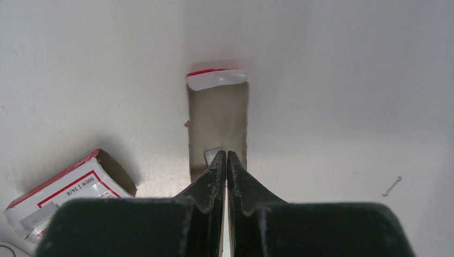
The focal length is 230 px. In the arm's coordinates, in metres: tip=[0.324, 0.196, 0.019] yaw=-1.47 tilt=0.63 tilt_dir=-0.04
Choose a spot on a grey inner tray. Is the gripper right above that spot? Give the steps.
Grey inner tray: pixel (217, 115)
Where the gripper would land: (224, 148)
Offset right in the image ≈ -0.005 m
Offset up in the image ≈ 0.024 m
Image right, in the arm's axes = (cos(yaw), sin(yaw)) = (cos(-1.47), sin(-1.47)) = (0.101, -0.995)
Image up, in the arm's axes = (-sin(yaw), cos(yaw)) = (0.995, 0.101)
Move = offset right · image right + offset up · image up = -0.005 · (0.101, -0.995) + 0.024 · (0.995, 0.101) = (0.023, 0.007) m
Goal = tip + move = (0.324, 0.196) + (0.023, 0.007) = (0.347, 0.203) m
Length of the move = √(0.023² + 0.007²) = 0.024 m
Lined up (within 0.02 m)? 0.024 ≥ 0.02, so no
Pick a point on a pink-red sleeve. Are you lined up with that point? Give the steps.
Pink-red sleeve: pixel (69, 187)
Where the gripper would land: (224, 148)
Offset right in the image ≈ -0.096 m
Offset up in the image ≈ -0.016 m
Image right, in the arm's axes = (cos(yaw), sin(yaw)) = (cos(-1.47), sin(-1.47)) = (0.101, -0.995)
Image up, in the arm's axes = (-sin(yaw), cos(yaw)) = (0.995, 0.101)
Move = offset right · image right + offset up · image up = -0.096 · (0.101, -0.995) + (-0.016) · (0.995, 0.101) = (-0.026, 0.094) m
Goal = tip + move = (0.324, 0.196) + (-0.026, 0.094) = (0.298, 0.290) m
Length of the move = √((-0.026)² + 0.094²) = 0.098 m
Lined up (within 0.02 m)? 0.098 ≥ 0.02, so no
